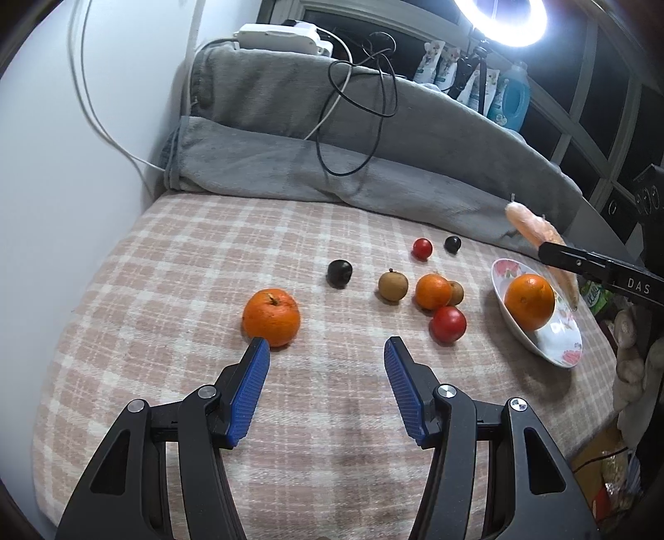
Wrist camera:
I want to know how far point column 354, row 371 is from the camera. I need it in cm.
17.1 centimeters
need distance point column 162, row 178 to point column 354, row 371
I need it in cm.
35.8 centimeters
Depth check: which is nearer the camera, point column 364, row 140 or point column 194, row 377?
point column 194, row 377
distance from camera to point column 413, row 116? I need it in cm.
30.3 centimeters
